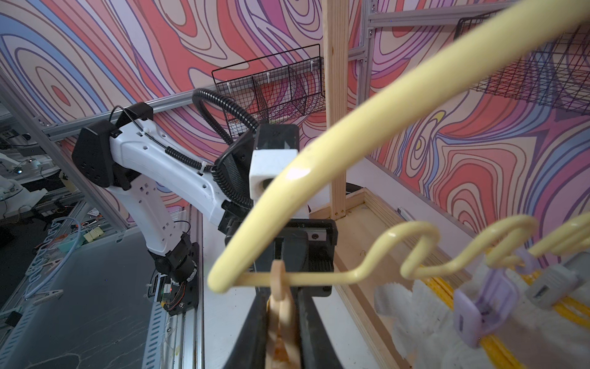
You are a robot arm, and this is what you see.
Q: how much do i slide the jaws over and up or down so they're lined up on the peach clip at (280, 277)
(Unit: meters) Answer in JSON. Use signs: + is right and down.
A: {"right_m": -0.003, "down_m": -0.021}
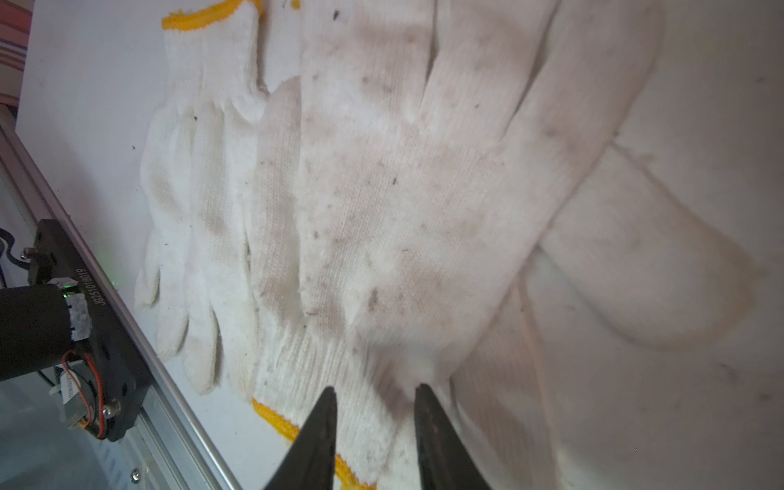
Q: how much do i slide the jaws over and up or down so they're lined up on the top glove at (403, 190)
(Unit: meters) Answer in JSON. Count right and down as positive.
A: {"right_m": 0.008, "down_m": -0.058}
